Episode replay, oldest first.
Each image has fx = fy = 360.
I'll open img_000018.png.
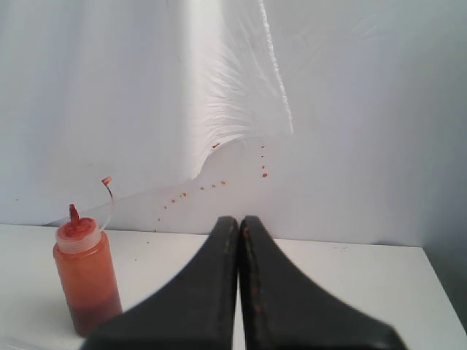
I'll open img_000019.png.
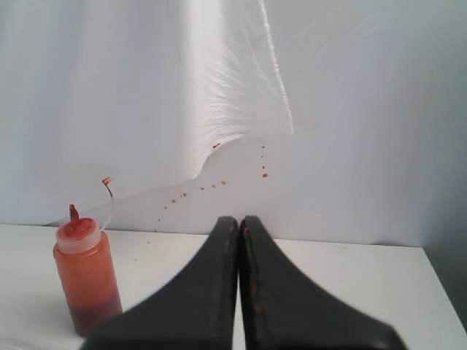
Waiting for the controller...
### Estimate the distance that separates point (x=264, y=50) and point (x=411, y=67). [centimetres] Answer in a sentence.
Point (x=411, y=67) lies at a distance from point (x=264, y=50) of about 22.3 cm.

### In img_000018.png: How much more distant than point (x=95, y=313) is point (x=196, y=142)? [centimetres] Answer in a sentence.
Point (x=196, y=142) sits deeper in the scene than point (x=95, y=313), by 8.0 cm.

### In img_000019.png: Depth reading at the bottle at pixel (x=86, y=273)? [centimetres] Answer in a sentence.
The bottle at pixel (x=86, y=273) lies at roughly 48.1 cm from the camera.

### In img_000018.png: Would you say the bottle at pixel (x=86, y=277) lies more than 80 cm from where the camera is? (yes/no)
No.

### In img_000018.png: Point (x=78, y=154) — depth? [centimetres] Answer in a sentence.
The depth of point (x=78, y=154) is 69.0 cm.

